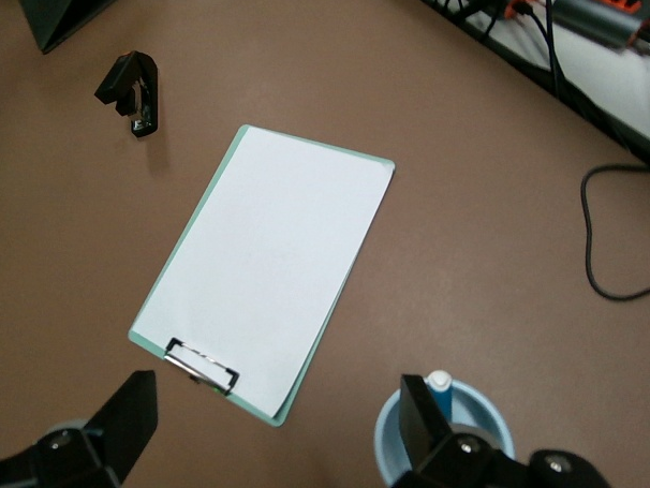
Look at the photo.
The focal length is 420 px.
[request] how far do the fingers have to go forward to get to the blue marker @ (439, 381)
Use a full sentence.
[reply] Ignoring sideways offset, the blue marker @ (439, 381) is ahead of the fingertips along the approach axis by 0.101 m.
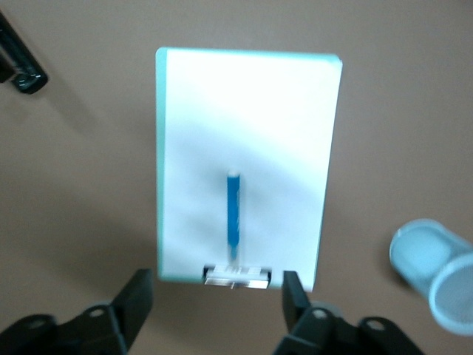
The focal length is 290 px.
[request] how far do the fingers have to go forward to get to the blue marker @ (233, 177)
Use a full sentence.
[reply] Ignoring sideways offset, the blue marker @ (233, 177) is ahead of the fingertips along the approach axis by 0.210 m.
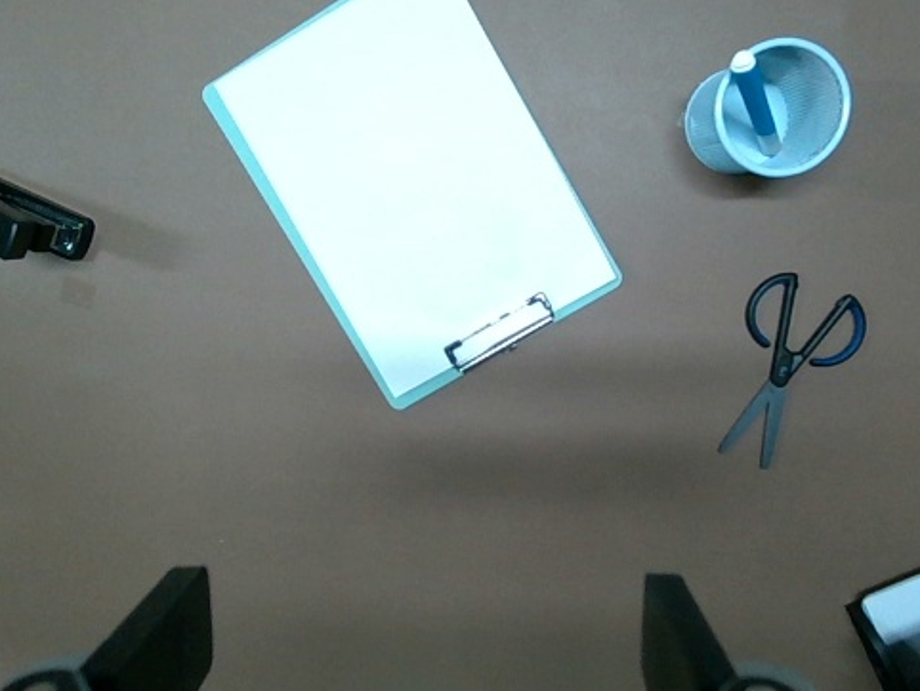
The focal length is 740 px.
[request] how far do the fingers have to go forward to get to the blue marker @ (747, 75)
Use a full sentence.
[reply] Ignoring sideways offset, the blue marker @ (747, 75) is ahead of the fingertips along the approach axis by 0.337 m.
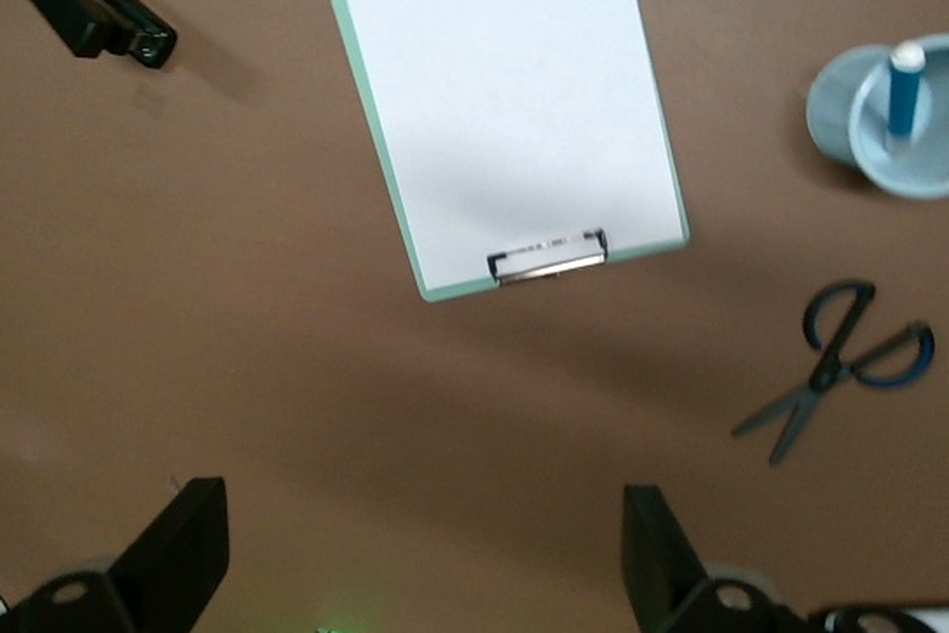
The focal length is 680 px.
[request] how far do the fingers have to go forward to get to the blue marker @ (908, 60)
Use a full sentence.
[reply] Ignoring sideways offset, the blue marker @ (908, 60) is ahead of the fingertips along the approach axis by 0.211 m.
